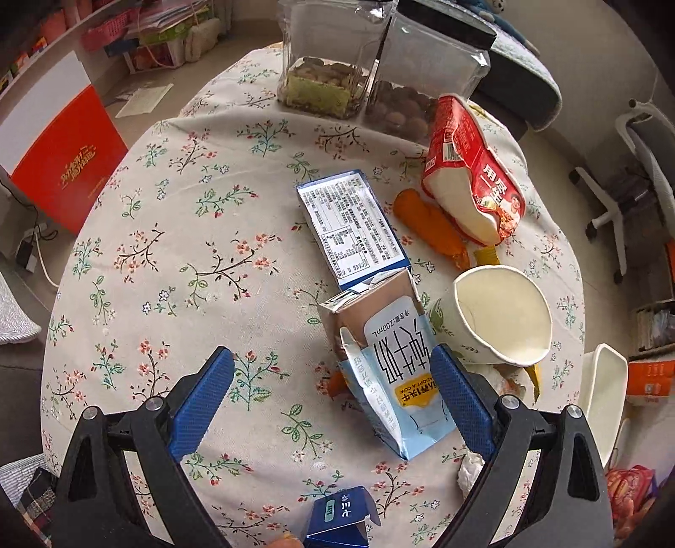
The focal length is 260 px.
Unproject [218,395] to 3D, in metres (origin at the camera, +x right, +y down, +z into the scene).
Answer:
(-0.048, 0.049, 0.094)

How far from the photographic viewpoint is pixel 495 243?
18.8 centimetres

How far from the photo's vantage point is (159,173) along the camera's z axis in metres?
0.20

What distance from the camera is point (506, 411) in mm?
63

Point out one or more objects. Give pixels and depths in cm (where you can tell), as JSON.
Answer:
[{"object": "floral-clothed counter", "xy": [169, 261], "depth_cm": 17.7}, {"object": "flattened milk carton", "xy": [392, 363], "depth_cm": 14.0}, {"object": "crushed red noodle cup", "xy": [473, 177]}, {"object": "orange wrapper", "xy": [430, 228], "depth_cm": 20.2}, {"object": "paper cup", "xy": [498, 316], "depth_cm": 12.9}, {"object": "blue-edged box", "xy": [355, 228], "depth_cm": 18.6}]

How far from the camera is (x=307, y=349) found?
176 millimetres

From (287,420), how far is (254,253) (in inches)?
4.84

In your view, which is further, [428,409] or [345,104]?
[345,104]

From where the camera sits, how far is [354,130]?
22.0 centimetres

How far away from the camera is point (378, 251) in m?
0.18

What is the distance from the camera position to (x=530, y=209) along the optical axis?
241 millimetres

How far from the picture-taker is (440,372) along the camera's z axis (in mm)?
103

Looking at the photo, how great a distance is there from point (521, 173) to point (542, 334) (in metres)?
0.26

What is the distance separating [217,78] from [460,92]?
31.3cm

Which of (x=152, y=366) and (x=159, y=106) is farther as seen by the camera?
(x=159, y=106)

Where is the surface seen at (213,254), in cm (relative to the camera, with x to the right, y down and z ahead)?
(-9.1, -1.9, 18.4)

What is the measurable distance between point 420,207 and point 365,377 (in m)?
0.14

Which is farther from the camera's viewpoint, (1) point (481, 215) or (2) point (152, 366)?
(1) point (481, 215)
